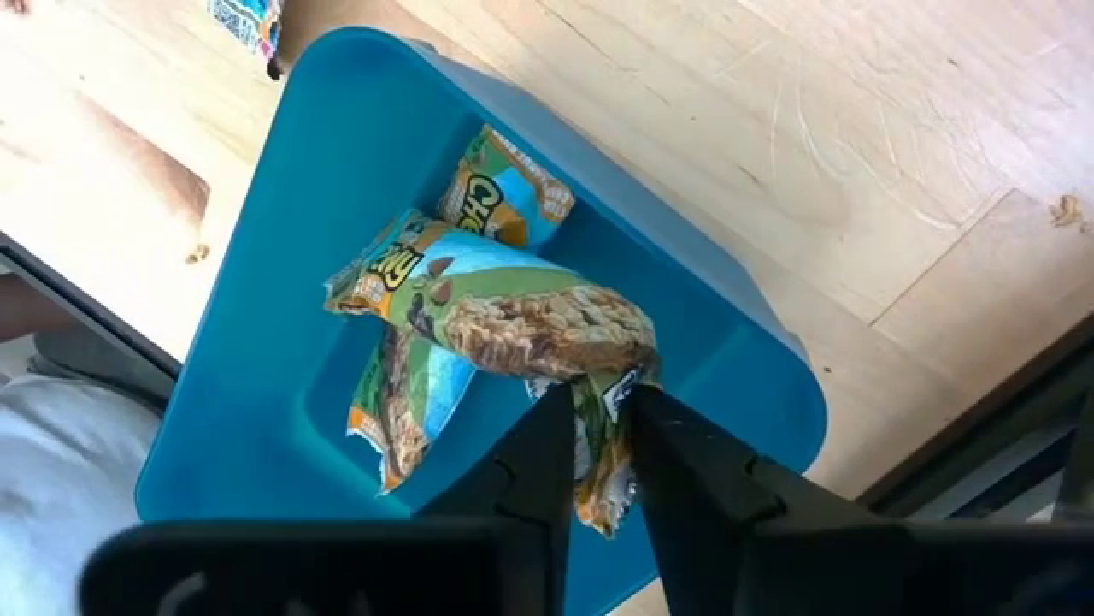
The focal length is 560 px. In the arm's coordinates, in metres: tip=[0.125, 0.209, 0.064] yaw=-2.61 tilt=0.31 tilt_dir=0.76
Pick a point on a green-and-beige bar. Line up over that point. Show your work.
Green-and-beige bar: at (499, 317)
Going straight down, the gripper lands at: (603, 404)
Gap right in the image ≈ -0.023 m
Gap up in the image ≈ 0.014 m
Image right, in the arm's axes = (cos(yaw), sin(yaw)) = (cos(-2.61), sin(-2.61)) = (-0.862, -0.507)
Image up, in the arm's axes = (-sin(yaw), cos(yaw)) = (0.507, -0.862)
Move = gap right × image right + gap up × image up = -0.023 × (-0.862, -0.507) + 0.014 × (0.507, -0.862) = (0.027, 0.000) m
New position = tip + move = (0.125, 0.209) + (0.027, 0.000) = (0.152, 0.209) m
Distance to move = √(0.027² + 0.000²) = 0.027 m
Lined up before moving (within 0.02 m)? 0.027 ≥ 0.02, so no
